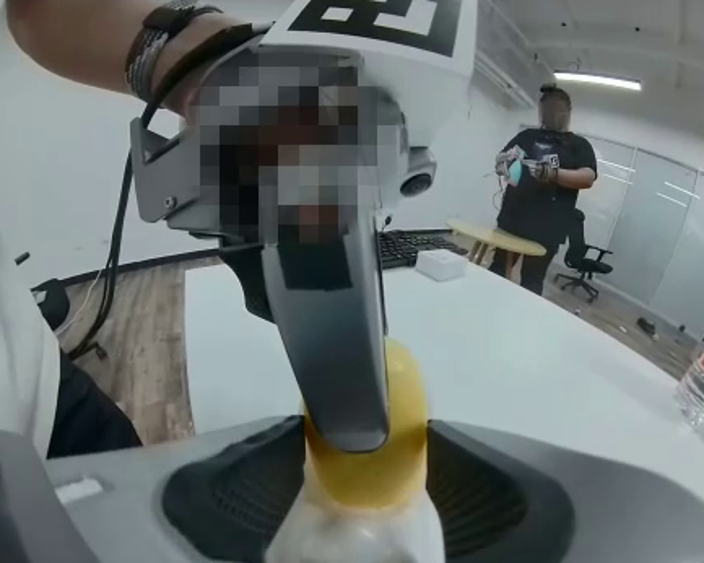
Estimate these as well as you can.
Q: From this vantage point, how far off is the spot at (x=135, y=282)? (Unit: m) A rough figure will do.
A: I'd estimate 1.70 m.
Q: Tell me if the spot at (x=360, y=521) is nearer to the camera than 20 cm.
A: yes
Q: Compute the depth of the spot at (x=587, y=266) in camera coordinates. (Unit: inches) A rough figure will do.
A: Somewhere near 91 in.
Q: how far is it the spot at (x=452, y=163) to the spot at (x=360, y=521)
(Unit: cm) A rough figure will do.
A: Close to 435 cm.
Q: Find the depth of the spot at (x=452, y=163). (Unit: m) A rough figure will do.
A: I'd estimate 3.59 m.
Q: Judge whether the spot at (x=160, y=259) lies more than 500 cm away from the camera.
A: no
